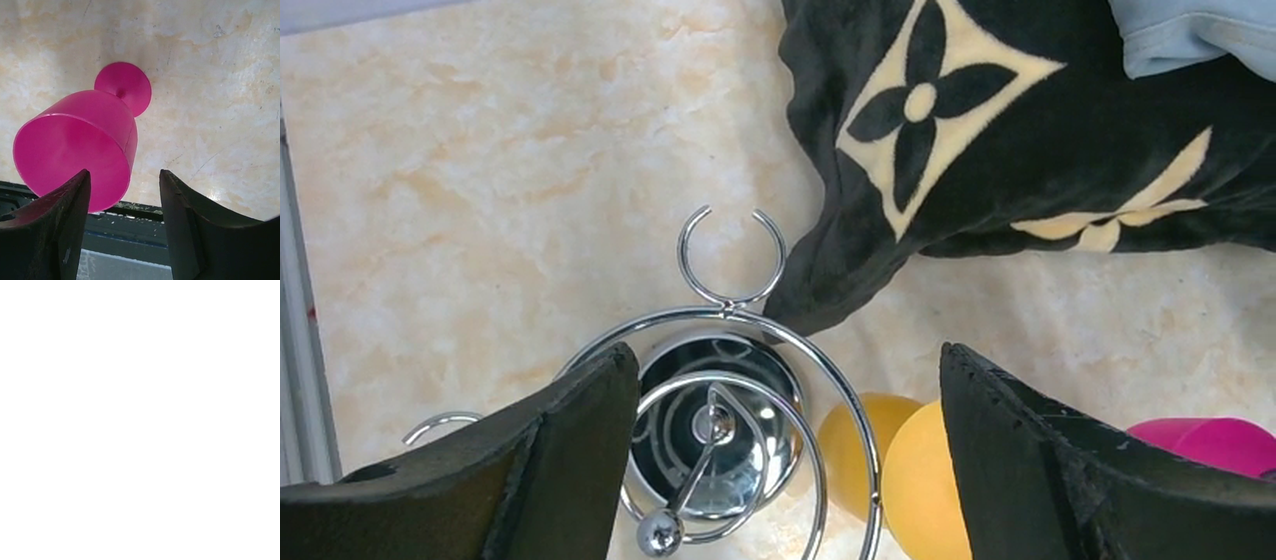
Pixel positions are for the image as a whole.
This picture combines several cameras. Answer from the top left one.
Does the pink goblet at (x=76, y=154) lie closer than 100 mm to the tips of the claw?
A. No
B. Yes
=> B
